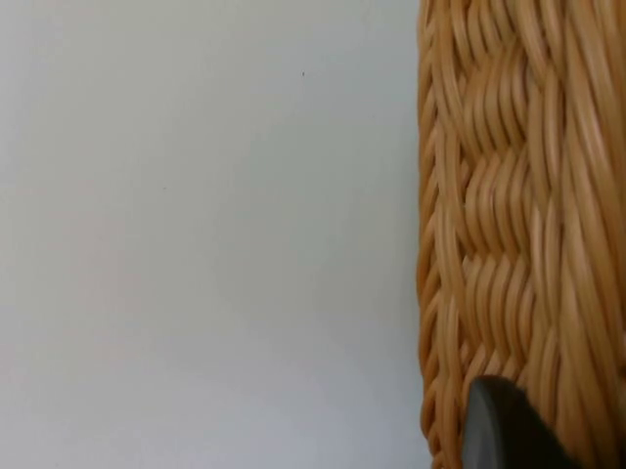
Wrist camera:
(1) dist the spot at pixel <266, 318> to the spot at pixel <3, 271>?
A. 9.4 centimetres
B. 6.2 centimetres
C. 4.1 centimetres
D. 2.7 centimetres
Solution: A.
(2) Depth to the spot at pixel <445, 236>, please.
A. 9.8 centimetres
B. 16.9 centimetres
Solution: B.
(3) For this photo, is the spot at pixel <368, 348> or the spot at pixel <3, 271> closer to the camera?
A. the spot at pixel <3, 271>
B. the spot at pixel <368, 348>
Solution: A.
(4) Say how far the spot at pixel <368, 348> is from the spot at pixel <445, 236>.
A. 9.9 centimetres
B. 6.5 centimetres
C. 2.8 centimetres
D. 4.3 centimetres
Solution: A.
